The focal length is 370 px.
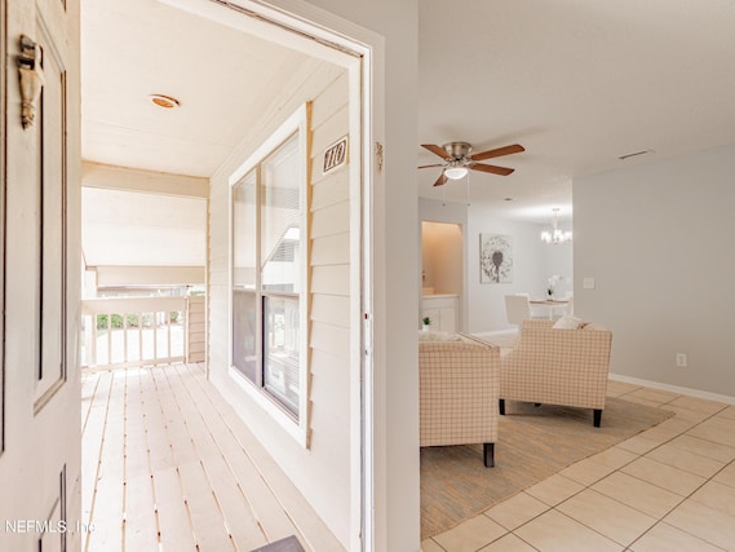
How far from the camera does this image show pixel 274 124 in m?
2.53

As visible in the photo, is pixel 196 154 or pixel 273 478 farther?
pixel 196 154

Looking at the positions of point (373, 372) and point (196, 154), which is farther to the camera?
point (196, 154)

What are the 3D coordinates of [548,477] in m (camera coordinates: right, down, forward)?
(1.08, 1.20, 2.20)

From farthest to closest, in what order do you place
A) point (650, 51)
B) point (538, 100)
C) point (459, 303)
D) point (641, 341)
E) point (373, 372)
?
point (459, 303) → point (641, 341) → point (538, 100) → point (650, 51) → point (373, 372)

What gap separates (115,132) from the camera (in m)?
2.95

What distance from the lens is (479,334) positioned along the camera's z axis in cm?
710

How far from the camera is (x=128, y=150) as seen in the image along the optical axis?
334 cm

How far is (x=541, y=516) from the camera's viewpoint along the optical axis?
185 cm

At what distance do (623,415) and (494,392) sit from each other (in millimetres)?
1722

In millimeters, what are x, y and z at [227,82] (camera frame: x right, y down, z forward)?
(-851, -1182, 2257)

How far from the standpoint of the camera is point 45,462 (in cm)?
67

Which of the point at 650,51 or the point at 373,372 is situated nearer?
the point at 373,372

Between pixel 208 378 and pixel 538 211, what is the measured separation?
20.3 feet

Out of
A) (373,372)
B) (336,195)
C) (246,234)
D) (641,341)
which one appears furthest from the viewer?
(641,341)

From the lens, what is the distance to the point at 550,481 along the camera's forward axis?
2163mm

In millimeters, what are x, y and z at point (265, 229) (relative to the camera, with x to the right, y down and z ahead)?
(-784, -356, 2843)

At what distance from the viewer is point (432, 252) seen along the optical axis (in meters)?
7.32

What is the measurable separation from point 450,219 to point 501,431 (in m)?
4.15

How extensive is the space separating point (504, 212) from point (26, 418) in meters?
7.36

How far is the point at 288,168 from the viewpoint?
249 centimetres

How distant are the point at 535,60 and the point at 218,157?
9.23ft

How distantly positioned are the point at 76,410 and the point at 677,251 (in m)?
4.95
